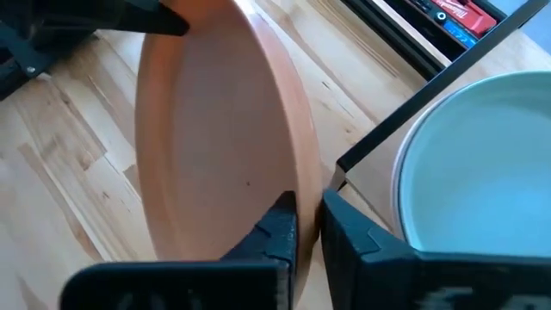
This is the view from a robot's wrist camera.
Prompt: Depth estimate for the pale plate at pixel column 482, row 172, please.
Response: 8.0 in from the camera.

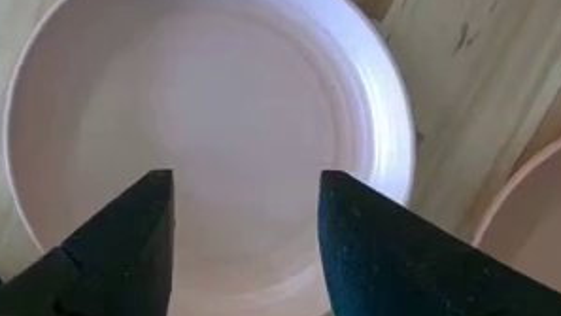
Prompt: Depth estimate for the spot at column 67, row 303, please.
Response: 2.4 in from the camera.

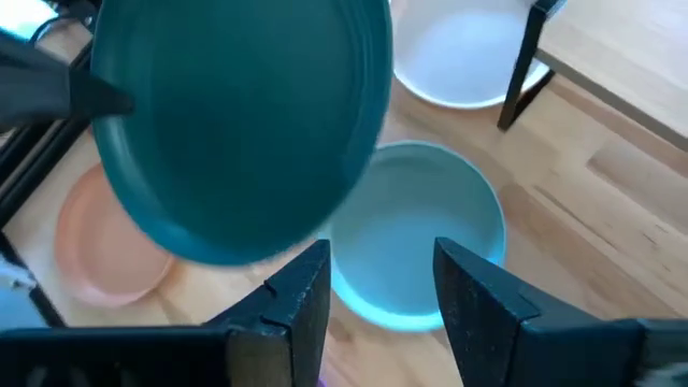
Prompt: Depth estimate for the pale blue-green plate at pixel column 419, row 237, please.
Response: 14.2 in from the camera.

